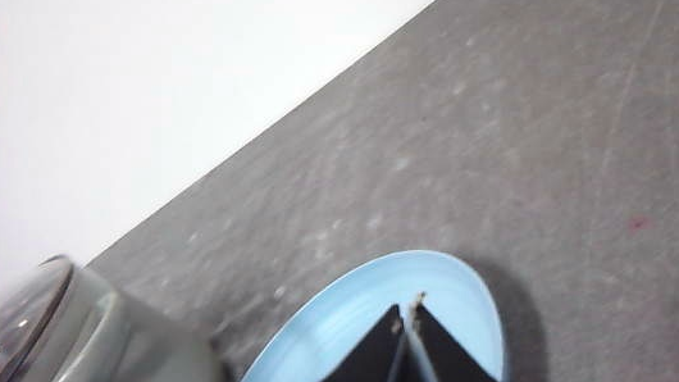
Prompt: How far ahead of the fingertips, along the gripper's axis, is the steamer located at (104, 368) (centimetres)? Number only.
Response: 12.3

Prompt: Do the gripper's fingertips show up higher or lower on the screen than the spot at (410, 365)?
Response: higher

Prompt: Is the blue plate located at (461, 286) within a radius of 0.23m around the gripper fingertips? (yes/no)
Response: yes

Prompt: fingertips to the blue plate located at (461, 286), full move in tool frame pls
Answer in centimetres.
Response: right 2.9 / down 7.7 / forward 15.4

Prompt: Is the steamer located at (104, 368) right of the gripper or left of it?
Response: left

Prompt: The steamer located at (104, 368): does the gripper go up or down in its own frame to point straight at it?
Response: down

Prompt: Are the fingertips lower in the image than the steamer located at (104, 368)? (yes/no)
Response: no

